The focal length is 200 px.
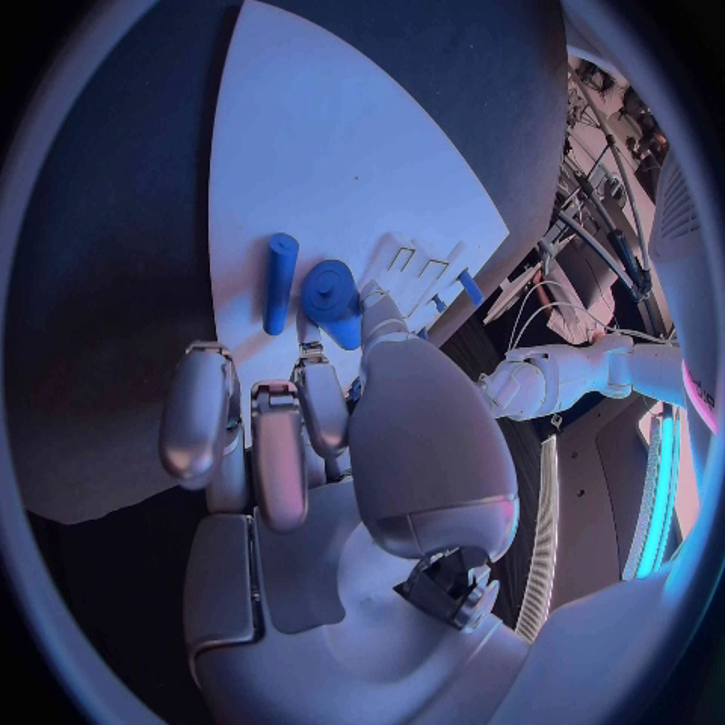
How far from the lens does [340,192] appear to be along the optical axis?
8.7 cm

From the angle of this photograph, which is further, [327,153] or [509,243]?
[509,243]

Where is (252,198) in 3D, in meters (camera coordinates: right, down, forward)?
(-0.043, -0.054, 0.066)

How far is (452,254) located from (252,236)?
0.207m

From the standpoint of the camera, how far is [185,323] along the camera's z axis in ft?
0.288

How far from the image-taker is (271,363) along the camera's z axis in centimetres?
16.7

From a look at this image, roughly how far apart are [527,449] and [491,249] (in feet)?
8.034

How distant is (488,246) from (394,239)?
0.745 ft

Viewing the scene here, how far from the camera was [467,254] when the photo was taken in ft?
0.748

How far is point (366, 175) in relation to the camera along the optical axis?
87mm

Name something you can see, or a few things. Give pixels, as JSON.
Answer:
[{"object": "blue cylinder", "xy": [333, 296]}]

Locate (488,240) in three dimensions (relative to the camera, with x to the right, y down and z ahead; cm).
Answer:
(18.9, -14.0, 23.7)

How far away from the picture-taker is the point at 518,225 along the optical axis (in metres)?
0.268

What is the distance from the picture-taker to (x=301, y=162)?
6.6 centimetres

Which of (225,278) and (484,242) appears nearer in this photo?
(225,278)

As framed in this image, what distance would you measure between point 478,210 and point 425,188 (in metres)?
0.100

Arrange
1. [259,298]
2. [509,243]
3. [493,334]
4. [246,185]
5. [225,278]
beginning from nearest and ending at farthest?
[246,185] < [225,278] < [259,298] < [509,243] < [493,334]

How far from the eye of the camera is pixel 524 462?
1.604 m
